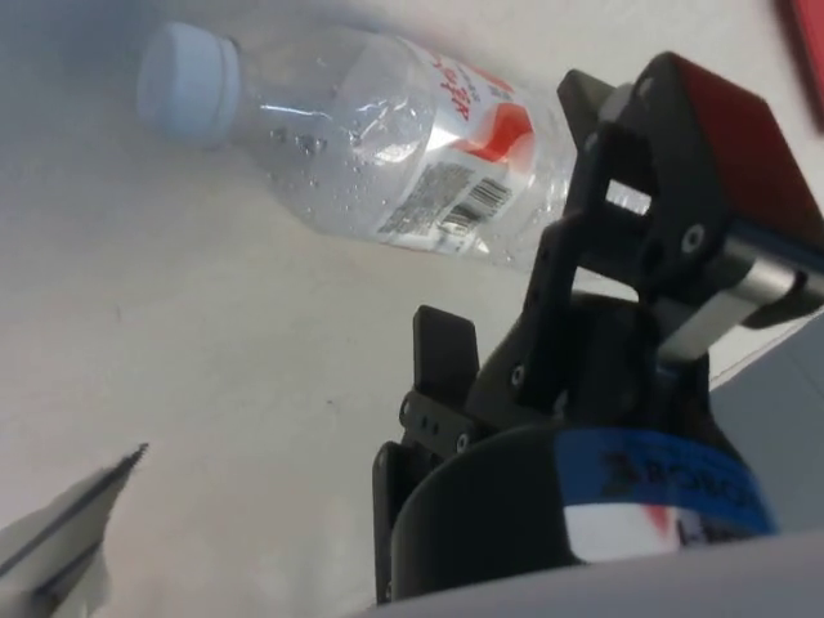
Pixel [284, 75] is 4 centimetres above the table.
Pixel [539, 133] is 5 centimetres above the table.
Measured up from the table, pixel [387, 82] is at 4 centimetres.
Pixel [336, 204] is 6 centimetres above the table.
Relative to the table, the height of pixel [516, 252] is 6 centimetres.
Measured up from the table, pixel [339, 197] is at 6 centimetres.
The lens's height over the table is 23 centimetres.
